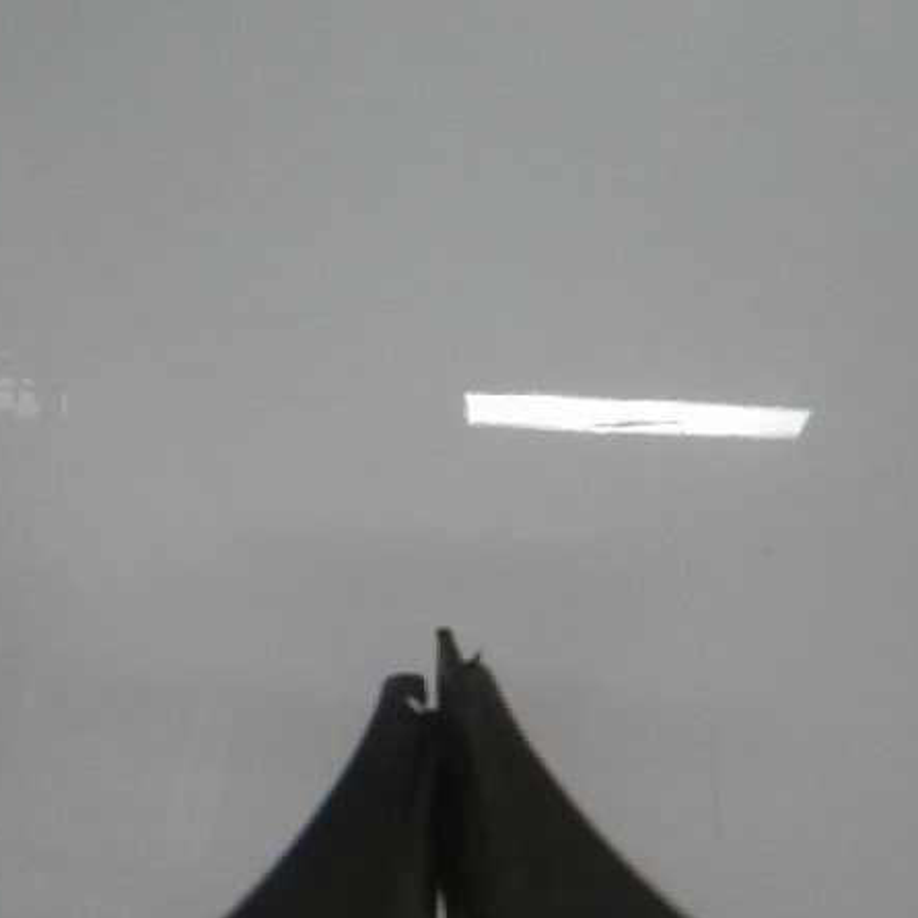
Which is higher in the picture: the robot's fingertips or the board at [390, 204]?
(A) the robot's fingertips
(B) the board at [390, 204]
B
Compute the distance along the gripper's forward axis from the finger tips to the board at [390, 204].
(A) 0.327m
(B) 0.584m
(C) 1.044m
A
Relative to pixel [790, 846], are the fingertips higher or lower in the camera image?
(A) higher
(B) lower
A
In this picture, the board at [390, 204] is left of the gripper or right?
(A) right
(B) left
B
